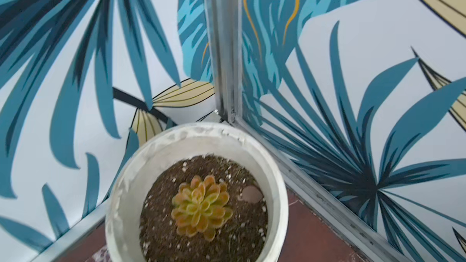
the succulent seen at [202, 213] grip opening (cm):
6
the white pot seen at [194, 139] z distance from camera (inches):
12
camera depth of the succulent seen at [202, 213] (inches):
11
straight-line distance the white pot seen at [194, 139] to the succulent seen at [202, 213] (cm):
8
